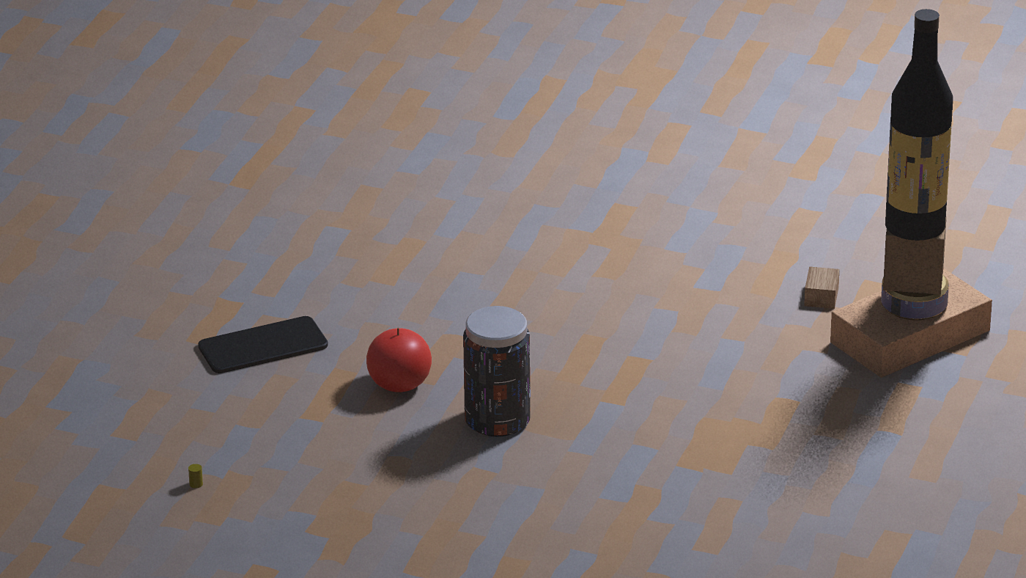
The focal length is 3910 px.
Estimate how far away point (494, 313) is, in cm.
480.3
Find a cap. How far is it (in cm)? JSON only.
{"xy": [195, 475], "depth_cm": 474.0}
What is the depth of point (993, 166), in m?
5.373
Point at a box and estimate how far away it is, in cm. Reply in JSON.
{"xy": [906, 338], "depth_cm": 493.4}
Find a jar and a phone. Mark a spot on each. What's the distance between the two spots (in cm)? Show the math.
Jar: pixel (497, 371), depth ≈ 477.8 cm
Phone: pixel (262, 344), depth ≈ 500.0 cm
Offset in the image plane ≈ 30.3 cm
Depth offset = 500.0 − 477.8 = 22.2 cm
Total distance = √(offset in the image plane² + depth offset²) = √(30.3² + 22.2²) = 37.6 cm
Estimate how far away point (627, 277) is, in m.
5.142
